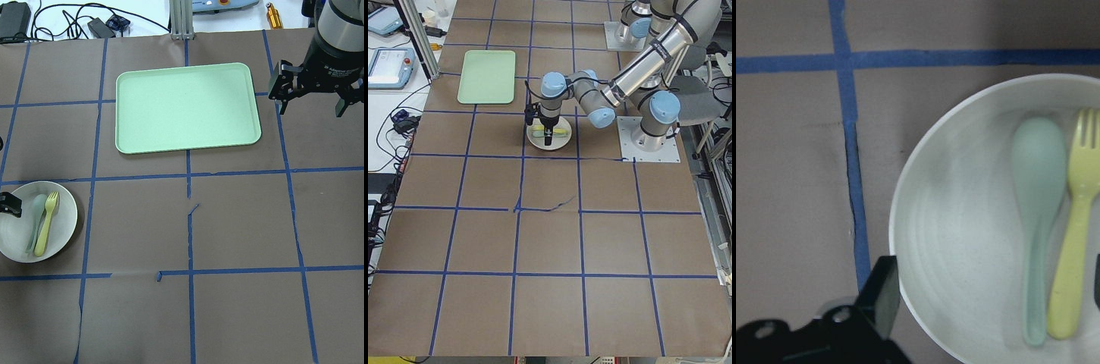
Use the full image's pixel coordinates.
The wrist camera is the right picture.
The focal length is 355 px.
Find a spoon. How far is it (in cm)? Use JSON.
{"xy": [1037, 197], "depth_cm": 22.6}
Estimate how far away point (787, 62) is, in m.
0.22
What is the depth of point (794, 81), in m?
0.22
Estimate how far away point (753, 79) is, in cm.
21.6
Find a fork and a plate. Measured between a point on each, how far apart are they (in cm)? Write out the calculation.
Fork: at (1079, 228), depth ≈ 23.0 cm
Plate: at (958, 251), depth ≈ 24.3 cm
Difference in the image plane ≈ 8.0 cm
Depth difference = 24.3 - 23.0 = 1.3 cm
Distance = sqrt(difference in the image plane^2 + depth difference^2) = sqrt(8.0^2 + 1.3^2) = 8.1 cm
